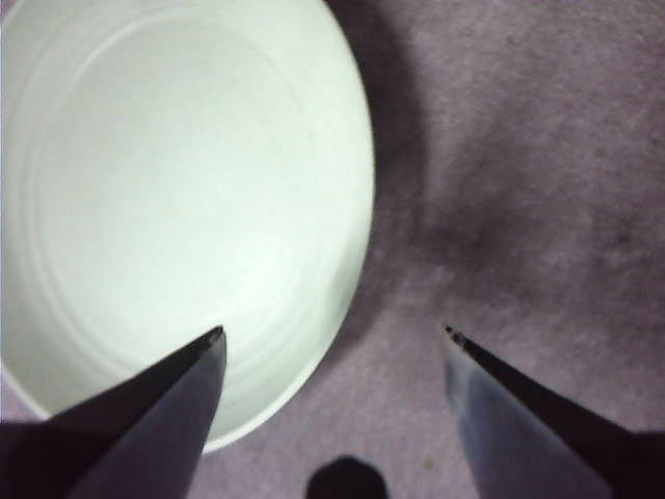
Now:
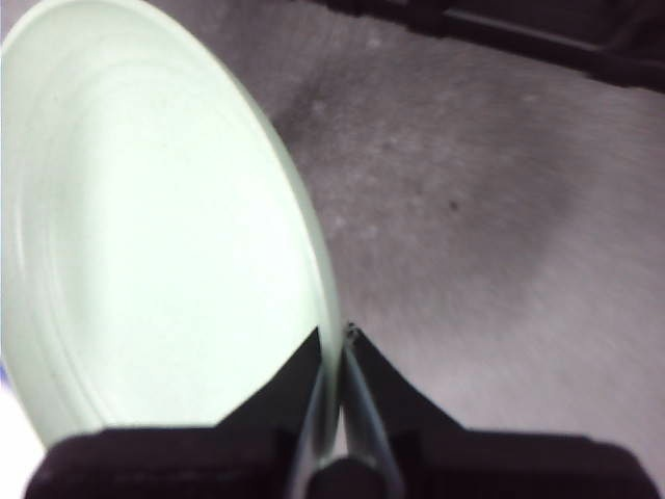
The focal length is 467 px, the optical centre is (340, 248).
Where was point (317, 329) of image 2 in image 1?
on the gripper
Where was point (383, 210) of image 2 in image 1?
[540, 265]
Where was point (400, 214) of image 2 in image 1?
[577, 279]
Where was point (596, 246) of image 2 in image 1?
out of view
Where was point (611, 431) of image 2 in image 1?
out of view
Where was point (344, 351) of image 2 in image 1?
on the gripper
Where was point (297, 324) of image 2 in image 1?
moved
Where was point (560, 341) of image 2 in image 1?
out of view
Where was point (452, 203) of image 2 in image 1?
out of view
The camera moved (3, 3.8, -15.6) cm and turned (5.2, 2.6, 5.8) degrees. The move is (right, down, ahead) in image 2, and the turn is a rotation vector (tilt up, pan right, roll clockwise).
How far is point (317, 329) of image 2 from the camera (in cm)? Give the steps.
Same point in image 1: it moves with the camera, so can't triangulate
Depth ≈ 12.5 cm
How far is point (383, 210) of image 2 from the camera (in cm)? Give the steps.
Same point in image 1: (540, 265)
Lens distortion: small
Corrected for the turn = (540, 265) rotated by (-5.2, -2.6, -5.8) degrees = (519, 288)
Parallax in x = 519 − 383 = 136 px
Pixels from centre = 519 − 340 = 179 px
Depth = (focal length × move right − pixels from centre × move ahead) / parallax = (467 × 3 − 179 × (-15.6)) / 136 = (1401 − (-2792.4)) / 136 = 4193.4 / 136 = 30.8 cm
